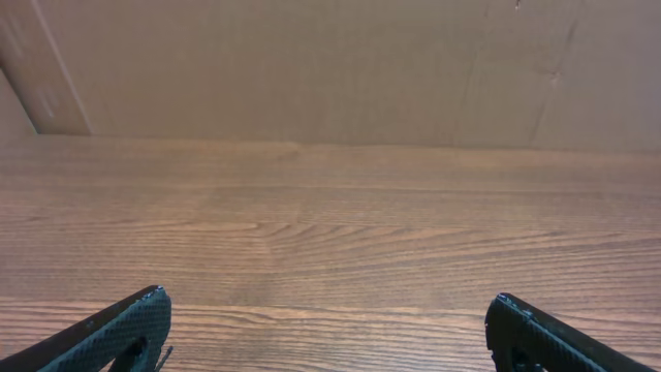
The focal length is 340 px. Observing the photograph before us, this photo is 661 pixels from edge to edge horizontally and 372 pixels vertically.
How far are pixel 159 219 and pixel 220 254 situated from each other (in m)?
0.107

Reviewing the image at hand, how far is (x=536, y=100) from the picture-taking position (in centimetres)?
56.7

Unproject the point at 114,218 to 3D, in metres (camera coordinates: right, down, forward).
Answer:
(-0.261, 0.038, 0.399)

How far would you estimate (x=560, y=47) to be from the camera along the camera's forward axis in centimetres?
52.2

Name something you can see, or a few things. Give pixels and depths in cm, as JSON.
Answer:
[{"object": "cardboard wall", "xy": [331, 62], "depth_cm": 53.6}]

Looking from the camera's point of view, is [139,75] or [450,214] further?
[139,75]

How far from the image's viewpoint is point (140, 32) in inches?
20.29

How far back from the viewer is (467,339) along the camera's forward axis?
274mm

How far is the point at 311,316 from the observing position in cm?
28.8

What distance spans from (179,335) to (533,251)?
0.364m

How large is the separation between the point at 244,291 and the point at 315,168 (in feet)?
0.831

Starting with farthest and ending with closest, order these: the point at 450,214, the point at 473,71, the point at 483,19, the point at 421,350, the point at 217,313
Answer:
the point at 473,71, the point at 483,19, the point at 450,214, the point at 217,313, the point at 421,350

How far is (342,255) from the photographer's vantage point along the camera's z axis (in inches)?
13.95

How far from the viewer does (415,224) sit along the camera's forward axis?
1.330ft

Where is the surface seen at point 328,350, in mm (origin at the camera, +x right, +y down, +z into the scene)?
(-2, 128, 261)

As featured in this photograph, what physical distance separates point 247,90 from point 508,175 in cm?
44.5

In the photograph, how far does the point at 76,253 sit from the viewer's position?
0.346 meters

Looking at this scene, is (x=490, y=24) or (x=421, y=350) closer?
(x=421, y=350)
